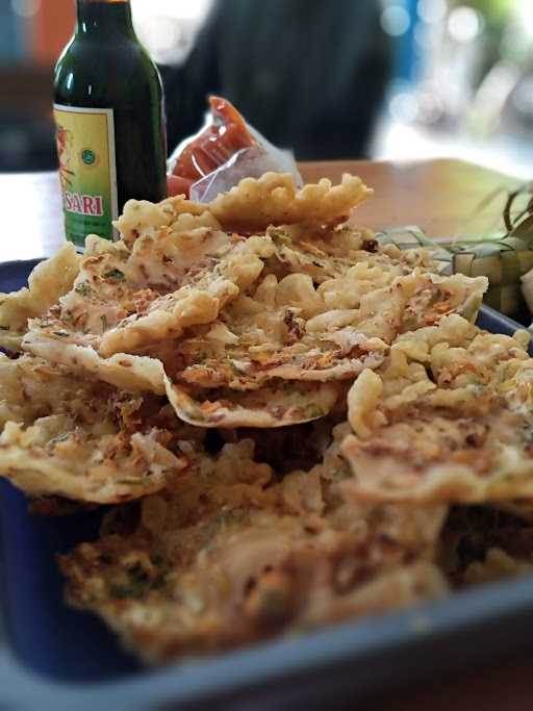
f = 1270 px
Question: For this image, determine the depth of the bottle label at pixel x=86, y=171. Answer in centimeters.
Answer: 66.9 centimeters

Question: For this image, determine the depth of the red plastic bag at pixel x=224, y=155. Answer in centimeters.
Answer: 77.0 centimeters

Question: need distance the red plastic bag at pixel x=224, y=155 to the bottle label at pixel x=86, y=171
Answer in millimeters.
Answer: 125 millimeters

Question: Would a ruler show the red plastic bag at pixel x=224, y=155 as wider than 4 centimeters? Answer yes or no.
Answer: yes

